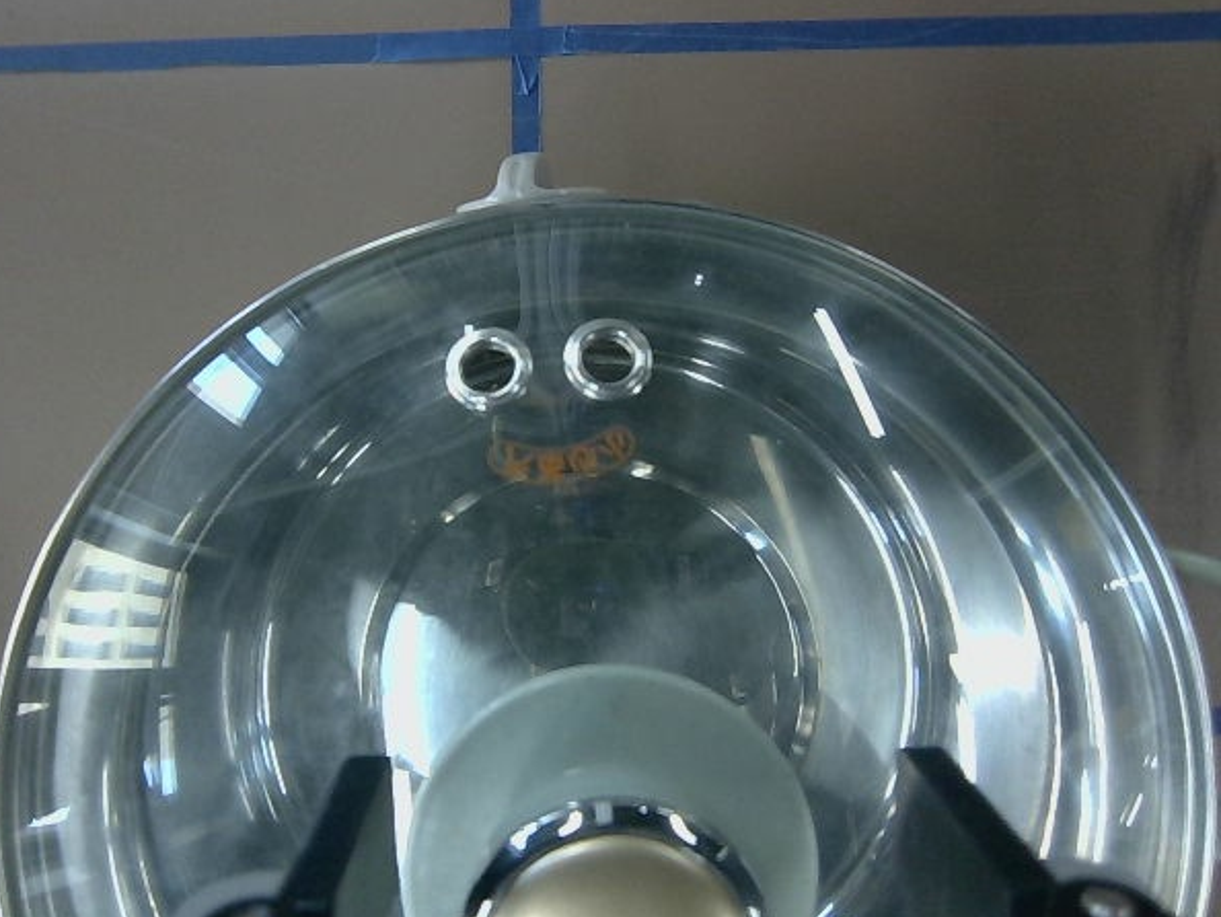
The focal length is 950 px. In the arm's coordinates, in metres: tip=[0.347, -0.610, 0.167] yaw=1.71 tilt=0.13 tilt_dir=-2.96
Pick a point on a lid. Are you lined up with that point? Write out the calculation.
Lid: pixel (701, 519)
Going straight down, the gripper lands at: (639, 782)
Error right in the image ≈ 0.027 m
Error up in the image ≈ 0.037 m
Image right, in the arm's axes = (cos(yaw), sin(yaw)) = (cos(1.71), sin(1.71)) = (-0.139, 0.990)
Image up, in the arm's axes = (-sin(yaw), cos(yaw)) = (-0.990, -0.139)
Move = error right · image right + error up · image up = 0.027 · (-0.139, 0.990) + 0.037 · (-0.990, -0.139) = (-0.040, 0.022) m
Target = tip + move = (0.347, -0.610) + (-0.040, 0.022) = (0.307, -0.588) m
Distance to move = √((-0.040)² + 0.022²) = 0.046 m
Lined up (within 0.02 m)? 0.046 ≥ 0.02, so no
